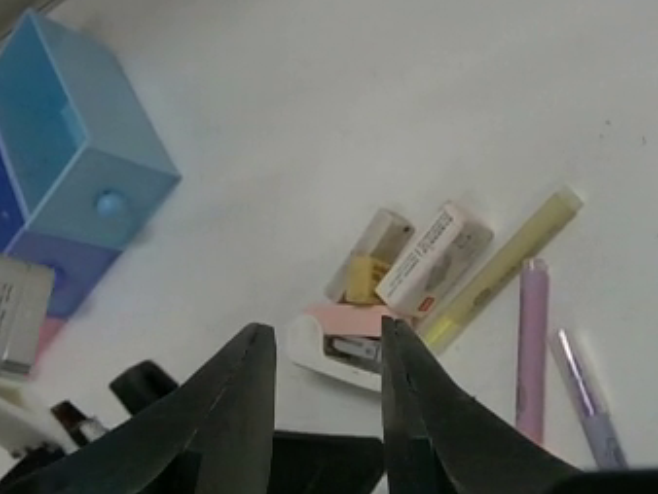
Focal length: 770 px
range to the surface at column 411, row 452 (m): 0.084
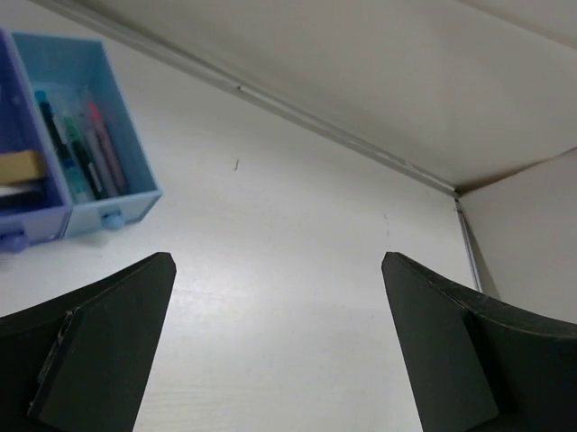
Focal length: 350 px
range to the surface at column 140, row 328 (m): 0.117
